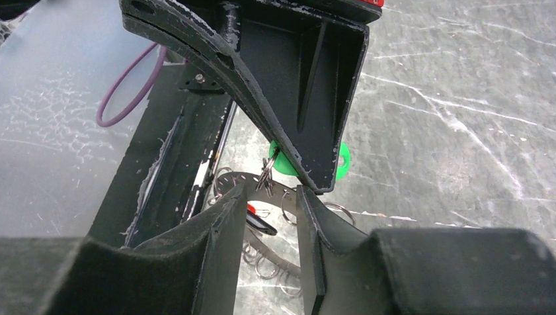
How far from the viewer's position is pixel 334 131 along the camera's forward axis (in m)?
0.143

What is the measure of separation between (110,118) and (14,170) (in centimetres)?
14.2

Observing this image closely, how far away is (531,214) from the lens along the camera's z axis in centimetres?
25.5

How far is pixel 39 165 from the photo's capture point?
38.9cm

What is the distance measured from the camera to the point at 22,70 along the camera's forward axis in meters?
0.505

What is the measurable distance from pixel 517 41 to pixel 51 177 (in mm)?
616

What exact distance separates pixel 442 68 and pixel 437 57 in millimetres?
20

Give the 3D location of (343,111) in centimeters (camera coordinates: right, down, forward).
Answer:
(3.2, -2.2, 14.0)

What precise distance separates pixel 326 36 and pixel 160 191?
0.909ft

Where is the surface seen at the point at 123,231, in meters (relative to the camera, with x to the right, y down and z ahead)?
(-0.170, 0.081, 0.317)

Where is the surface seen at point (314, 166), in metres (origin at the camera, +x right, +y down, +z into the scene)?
(0.018, 0.004, 0.141)

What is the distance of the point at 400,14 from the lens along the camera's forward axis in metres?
0.403

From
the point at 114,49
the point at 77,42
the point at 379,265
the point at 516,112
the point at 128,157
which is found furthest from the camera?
the point at 77,42

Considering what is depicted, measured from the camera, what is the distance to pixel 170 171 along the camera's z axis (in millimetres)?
347

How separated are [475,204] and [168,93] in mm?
393

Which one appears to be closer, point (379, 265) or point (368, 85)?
point (379, 265)

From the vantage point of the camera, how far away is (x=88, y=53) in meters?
0.491

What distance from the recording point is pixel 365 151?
0.315 m

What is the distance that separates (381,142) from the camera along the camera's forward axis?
12.45 inches

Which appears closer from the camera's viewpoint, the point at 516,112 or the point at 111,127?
the point at 516,112

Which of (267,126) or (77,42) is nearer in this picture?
(267,126)

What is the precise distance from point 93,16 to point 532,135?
2.324ft

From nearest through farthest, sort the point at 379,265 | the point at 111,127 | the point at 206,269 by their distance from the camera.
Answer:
the point at 379,265
the point at 206,269
the point at 111,127
